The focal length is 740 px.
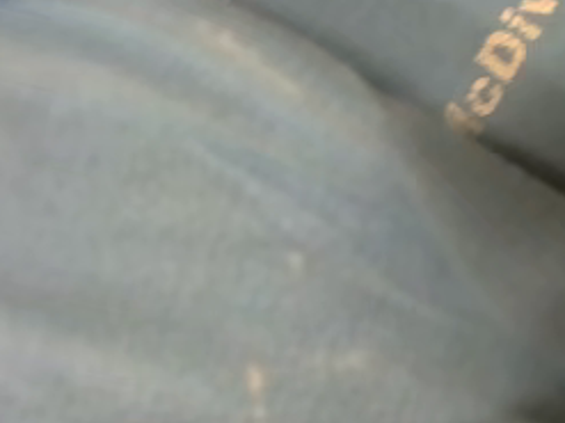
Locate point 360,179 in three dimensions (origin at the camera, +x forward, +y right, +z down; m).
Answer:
(0.120, 0.013, -0.005)

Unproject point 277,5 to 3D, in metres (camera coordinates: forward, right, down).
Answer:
(0.128, 0.000, -0.034)

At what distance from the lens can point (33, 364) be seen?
0.15 m

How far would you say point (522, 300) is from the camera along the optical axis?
109 mm

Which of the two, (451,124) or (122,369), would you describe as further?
(122,369)

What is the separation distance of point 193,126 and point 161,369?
4.4cm

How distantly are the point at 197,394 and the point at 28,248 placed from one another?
0.04m

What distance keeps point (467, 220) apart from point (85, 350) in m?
0.08

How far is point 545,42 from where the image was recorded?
0.11 metres

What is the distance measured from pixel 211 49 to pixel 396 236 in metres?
0.05

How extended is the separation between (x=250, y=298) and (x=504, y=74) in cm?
5.7

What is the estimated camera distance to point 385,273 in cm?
12.0

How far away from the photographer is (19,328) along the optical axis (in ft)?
0.50

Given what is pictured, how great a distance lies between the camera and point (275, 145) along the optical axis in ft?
0.42

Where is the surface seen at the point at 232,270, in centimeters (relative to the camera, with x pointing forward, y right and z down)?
(13.3, -0.8, 1.1)

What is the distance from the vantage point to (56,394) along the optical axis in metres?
0.15

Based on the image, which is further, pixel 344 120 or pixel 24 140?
pixel 24 140

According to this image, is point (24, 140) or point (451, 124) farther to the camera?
point (24, 140)

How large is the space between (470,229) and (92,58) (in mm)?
76

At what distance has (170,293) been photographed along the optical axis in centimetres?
13.8

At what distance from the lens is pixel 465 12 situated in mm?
113
